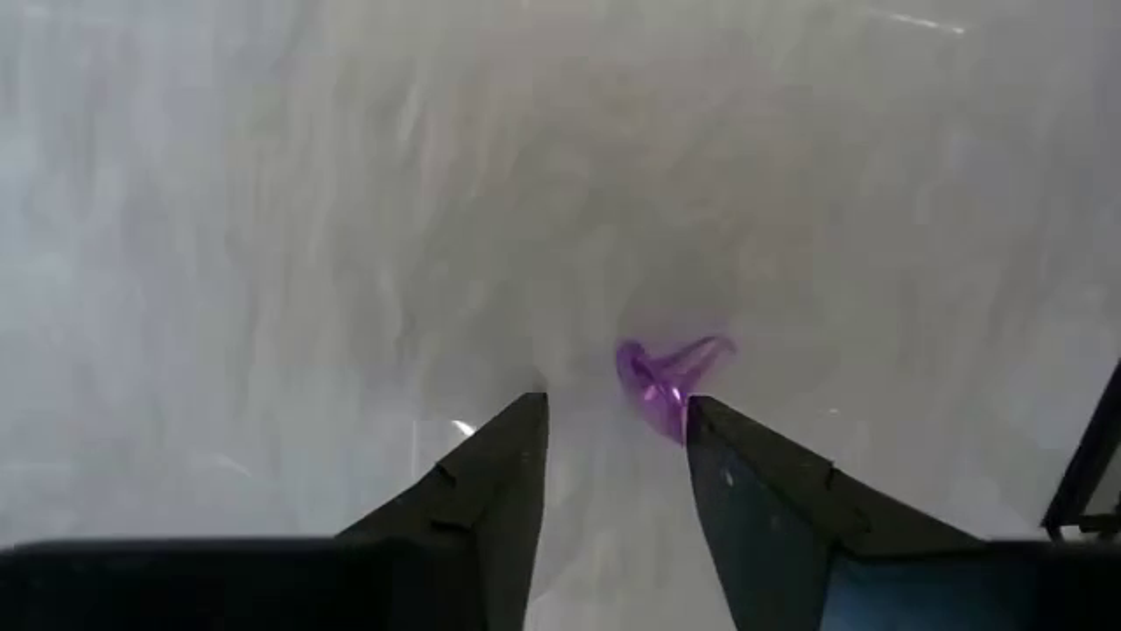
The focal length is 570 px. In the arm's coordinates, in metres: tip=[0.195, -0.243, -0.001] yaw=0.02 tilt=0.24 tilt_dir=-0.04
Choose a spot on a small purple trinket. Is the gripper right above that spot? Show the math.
Small purple trinket: pixel (671, 372)
Where the gripper would land: (611, 410)
Offset right in the image ≈ 0.012 m
Offset up in the image ≈ 0.008 m
Image right, in the arm's axes = (cos(yaw), sin(yaw)) = (cos(0.02), sin(0.02)) = (1.000, 0.020)
Image up, in the arm's axes = (-sin(yaw), cos(yaw)) = (-0.020, 1.000)
Move = offset right × image right + offset up × image up = 0.012 × (1.000, 0.020) + 0.008 × (-0.020, 1.000) = (0.012, 0.008) m
Goal = tip + move = (0.195, -0.243) + (0.012, 0.008) = (0.207, -0.235) m
Distance to move = √(0.012² + 0.008²) = 0.014 m
Lined up (within 0.02 m)? 0.014 < 0.02, so yes
